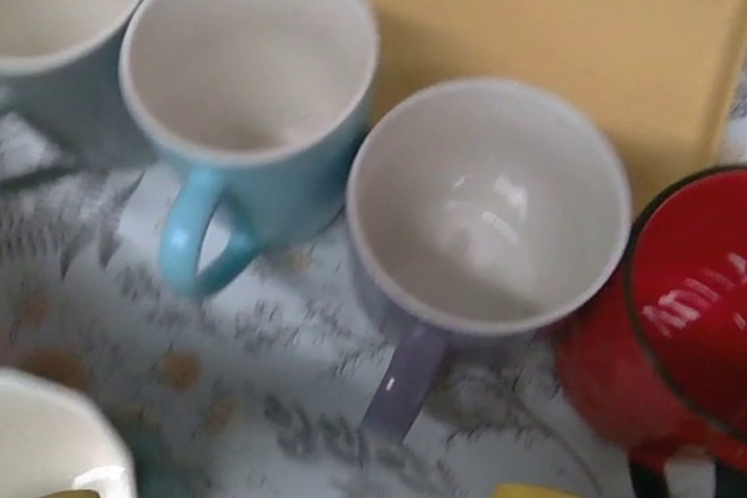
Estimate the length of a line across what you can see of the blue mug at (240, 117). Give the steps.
True span ~ 6.9 cm
Edges: (149, 137), (371, 89)
Apparent span = sqrt((371 - 149)**2 + (137 - 89)**2) = 227 px
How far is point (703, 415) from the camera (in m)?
0.180
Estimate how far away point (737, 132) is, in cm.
30.2
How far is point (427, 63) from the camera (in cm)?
32.4
